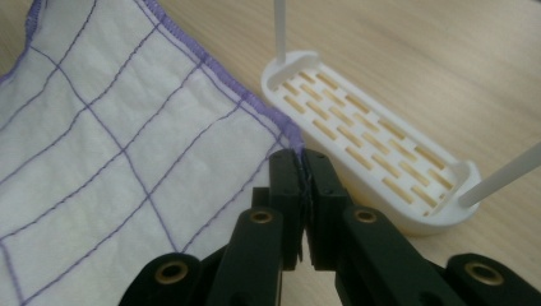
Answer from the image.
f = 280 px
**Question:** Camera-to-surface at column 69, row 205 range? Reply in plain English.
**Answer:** Looks like 18.6 cm.

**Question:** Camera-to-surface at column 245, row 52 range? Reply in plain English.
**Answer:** Looks like 26.1 cm.

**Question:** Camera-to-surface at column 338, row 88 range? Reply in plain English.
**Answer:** Looks like 22.1 cm.

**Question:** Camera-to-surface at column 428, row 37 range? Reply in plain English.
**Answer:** Looks like 26.9 cm.

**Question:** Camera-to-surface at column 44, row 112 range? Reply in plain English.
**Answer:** Looks like 22.7 cm.

